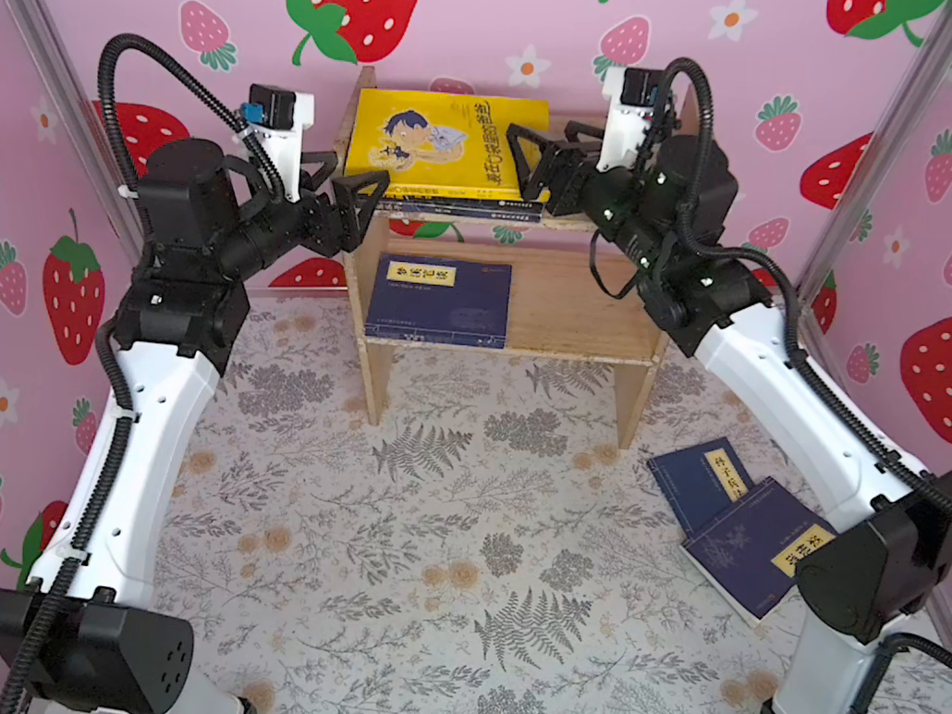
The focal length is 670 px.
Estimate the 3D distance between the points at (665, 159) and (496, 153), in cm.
21.6
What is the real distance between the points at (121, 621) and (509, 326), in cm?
58.7
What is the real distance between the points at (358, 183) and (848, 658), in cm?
57.7
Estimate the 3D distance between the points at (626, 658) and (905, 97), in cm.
87.6
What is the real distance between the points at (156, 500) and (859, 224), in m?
1.153
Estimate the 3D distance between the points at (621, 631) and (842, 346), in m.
0.674
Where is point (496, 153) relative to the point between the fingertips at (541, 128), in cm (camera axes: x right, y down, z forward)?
-4.6, 2.4, 0.6
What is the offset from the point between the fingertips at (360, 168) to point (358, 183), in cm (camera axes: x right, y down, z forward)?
0.7, 3.2, -6.6
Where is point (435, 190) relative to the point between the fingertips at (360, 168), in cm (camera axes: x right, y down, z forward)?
7.6, 2.1, 0.5
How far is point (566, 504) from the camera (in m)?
0.973
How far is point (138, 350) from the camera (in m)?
0.495
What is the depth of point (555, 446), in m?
1.036
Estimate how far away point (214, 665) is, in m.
0.833
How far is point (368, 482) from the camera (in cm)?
100.0
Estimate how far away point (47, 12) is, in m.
0.885
